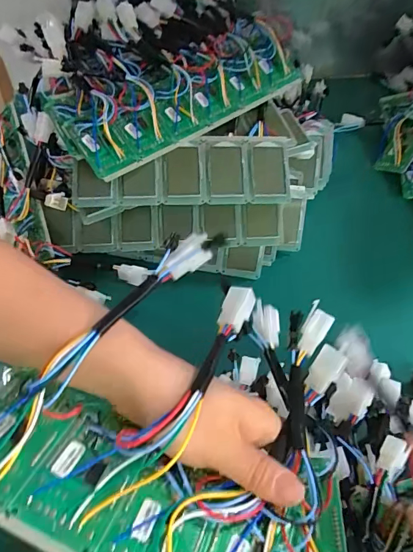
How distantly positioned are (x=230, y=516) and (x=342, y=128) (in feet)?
1.94

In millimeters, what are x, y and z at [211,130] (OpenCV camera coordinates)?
(5, -169, 494)

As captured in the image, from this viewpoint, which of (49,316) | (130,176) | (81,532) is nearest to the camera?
(81,532)

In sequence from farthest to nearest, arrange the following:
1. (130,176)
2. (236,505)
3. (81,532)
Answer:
(130,176) > (236,505) > (81,532)

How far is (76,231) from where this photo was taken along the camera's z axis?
1.661ft

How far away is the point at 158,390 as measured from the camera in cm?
25.1

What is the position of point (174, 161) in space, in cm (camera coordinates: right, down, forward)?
(-3.7, -13.4, 49.5)

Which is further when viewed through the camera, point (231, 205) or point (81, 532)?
point (231, 205)

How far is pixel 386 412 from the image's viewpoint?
0.36 metres

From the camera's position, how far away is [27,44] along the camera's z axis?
21.68 inches

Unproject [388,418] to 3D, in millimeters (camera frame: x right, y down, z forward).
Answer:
(154, 121, 361)

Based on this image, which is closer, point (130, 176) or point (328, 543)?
point (328, 543)

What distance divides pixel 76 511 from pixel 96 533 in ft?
0.05

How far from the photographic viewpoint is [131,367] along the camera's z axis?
250 millimetres

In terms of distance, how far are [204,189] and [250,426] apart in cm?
29.3

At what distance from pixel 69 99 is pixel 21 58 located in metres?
0.16

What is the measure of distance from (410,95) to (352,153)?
116mm

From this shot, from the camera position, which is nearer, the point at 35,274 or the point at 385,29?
the point at 35,274

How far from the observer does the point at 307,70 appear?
68.5cm

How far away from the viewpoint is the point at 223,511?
23.2 cm

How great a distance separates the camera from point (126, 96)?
18.93 inches

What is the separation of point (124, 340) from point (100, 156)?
26.8 cm

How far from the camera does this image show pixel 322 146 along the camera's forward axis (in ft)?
1.90
